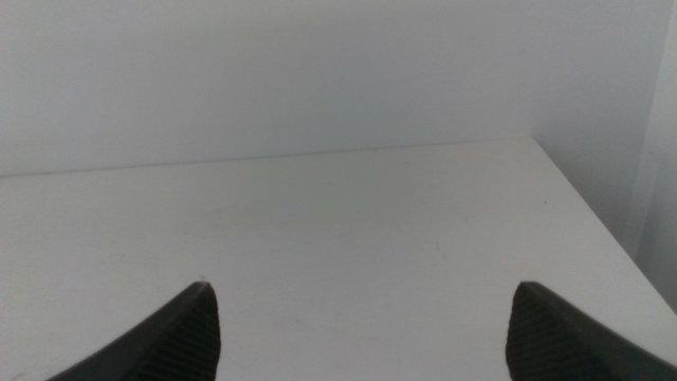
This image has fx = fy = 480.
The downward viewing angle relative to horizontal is 29°.
